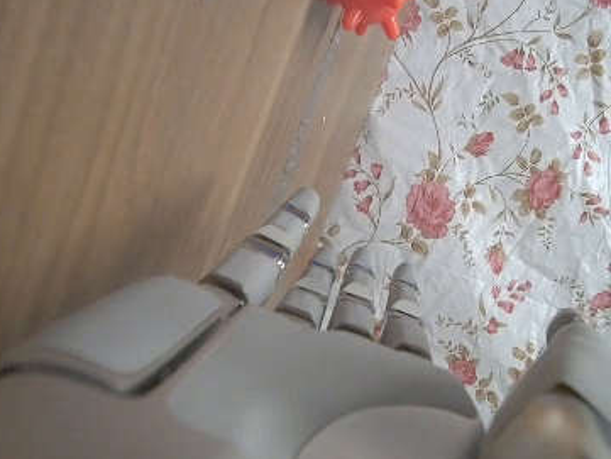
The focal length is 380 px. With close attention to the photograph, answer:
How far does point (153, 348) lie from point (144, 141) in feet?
0.38

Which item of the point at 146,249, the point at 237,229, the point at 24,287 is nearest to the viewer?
the point at 24,287

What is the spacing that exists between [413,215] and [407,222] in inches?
0.57

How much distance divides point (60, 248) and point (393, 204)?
0.48 m

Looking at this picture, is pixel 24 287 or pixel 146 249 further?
pixel 146 249

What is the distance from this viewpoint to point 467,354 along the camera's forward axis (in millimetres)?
560

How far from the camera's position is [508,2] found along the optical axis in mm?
522

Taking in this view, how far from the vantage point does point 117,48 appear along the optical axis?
5.50 inches

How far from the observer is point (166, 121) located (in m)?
0.17

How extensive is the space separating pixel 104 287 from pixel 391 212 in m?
0.45

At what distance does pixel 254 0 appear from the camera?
0.648 ft

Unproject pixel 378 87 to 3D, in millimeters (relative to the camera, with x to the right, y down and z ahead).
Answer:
(112, -196, 559)

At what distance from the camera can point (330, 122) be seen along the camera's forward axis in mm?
396

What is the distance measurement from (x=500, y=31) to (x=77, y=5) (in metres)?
0.58

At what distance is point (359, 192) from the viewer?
0.58 metres

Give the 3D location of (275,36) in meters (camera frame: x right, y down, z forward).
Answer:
(-0.014, -0.101, 0.227)

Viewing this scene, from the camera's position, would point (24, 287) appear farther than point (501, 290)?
No

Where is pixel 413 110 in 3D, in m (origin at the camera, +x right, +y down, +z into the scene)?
(0.168, -0.168, 0.561)

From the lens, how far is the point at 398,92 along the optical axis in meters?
0.56

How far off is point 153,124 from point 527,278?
1.842 feet

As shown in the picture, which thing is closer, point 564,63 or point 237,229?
point 237,229

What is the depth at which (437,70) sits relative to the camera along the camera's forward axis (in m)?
0.55

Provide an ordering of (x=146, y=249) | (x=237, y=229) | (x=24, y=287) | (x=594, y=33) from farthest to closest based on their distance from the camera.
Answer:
(x=594, y=33), (x=237, y=229), (x=146, y=249), (x=24, y=287)
